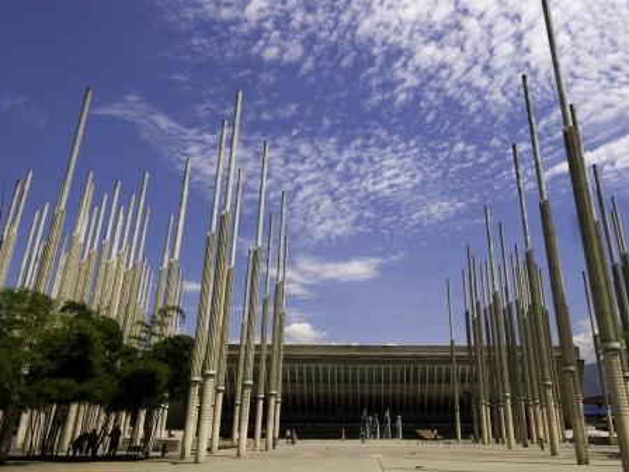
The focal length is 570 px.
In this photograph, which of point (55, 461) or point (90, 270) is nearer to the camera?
point (55, 461)

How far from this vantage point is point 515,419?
199ft

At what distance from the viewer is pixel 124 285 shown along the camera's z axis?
56420 mm

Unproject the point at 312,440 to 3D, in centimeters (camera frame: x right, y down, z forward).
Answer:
(-6, 2697, 7509)

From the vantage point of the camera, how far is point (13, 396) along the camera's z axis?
22241 millimetres

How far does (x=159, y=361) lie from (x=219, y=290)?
21.3 ft

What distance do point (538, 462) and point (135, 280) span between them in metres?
40.0

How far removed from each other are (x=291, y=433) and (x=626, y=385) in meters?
50.2

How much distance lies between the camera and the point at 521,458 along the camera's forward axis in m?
28.0

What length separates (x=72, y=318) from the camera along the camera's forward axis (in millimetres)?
27684

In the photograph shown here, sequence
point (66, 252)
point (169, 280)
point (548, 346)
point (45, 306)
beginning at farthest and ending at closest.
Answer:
1. point (66, 252)
2. point (169, 280)
3. point (548, 346)
4. point (45, 306)

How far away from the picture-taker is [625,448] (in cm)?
1514

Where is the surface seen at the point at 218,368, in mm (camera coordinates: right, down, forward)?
(-5028, 7118, 31125)

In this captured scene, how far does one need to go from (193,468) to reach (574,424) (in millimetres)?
16003

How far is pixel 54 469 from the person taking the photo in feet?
76.0

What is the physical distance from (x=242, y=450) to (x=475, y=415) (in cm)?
3628

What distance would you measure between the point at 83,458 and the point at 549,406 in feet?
83.1

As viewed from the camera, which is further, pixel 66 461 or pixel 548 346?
pixel 548 346

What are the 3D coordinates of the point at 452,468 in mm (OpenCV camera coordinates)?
(5337, 8923, 21200)

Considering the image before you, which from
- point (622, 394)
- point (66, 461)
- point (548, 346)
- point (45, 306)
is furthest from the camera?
point (548, 346)

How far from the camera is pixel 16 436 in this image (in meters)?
48.3

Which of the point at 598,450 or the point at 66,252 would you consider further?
the point at 66,252

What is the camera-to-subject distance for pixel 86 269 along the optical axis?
49877 millimetres
